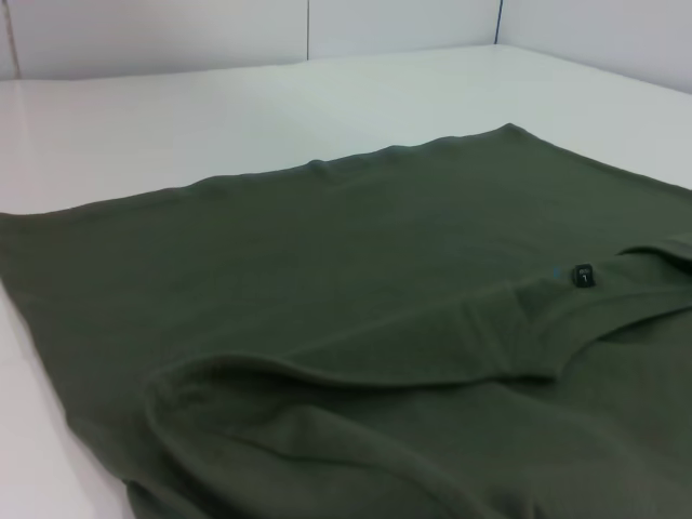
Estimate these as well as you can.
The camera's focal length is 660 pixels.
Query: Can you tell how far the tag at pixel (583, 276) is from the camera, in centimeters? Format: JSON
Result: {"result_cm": 40.8}
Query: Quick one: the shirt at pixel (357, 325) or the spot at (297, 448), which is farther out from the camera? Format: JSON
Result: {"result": "shirt at pixel (357, 325)"}
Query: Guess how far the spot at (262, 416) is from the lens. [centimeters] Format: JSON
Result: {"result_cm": 29.0}
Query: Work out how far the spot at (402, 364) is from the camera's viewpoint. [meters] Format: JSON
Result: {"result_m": 0.325}
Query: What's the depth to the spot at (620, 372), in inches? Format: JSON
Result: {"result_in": 12.8}
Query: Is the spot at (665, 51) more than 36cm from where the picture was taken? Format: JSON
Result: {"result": true}
